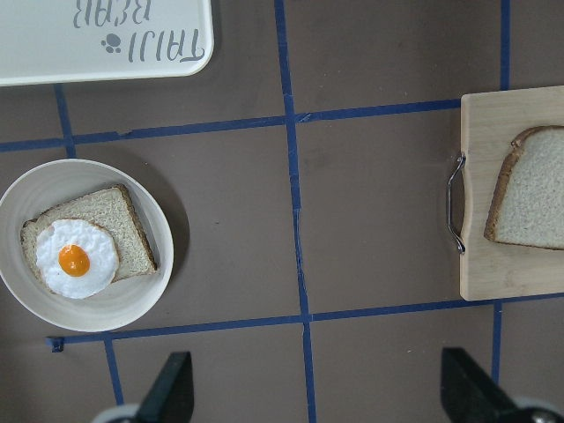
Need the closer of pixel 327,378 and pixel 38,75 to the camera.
Pixel 38,75.
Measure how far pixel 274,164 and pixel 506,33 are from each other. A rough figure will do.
28 centimetres.
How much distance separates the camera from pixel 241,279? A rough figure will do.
49 centimetres.
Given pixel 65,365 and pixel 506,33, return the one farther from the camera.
Pixel 65,365.
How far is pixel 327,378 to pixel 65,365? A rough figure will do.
33 centimetres.
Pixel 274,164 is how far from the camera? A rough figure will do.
46 centimetres.
